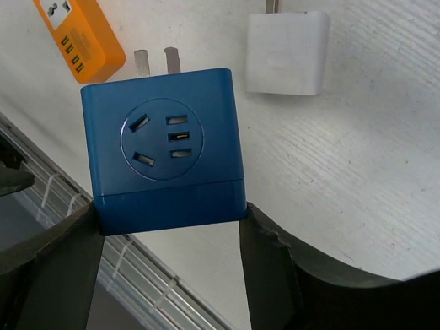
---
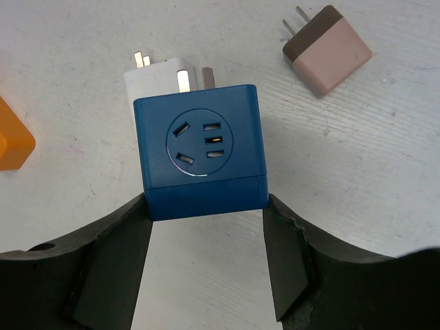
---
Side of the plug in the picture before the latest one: right.
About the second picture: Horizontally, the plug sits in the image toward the right.
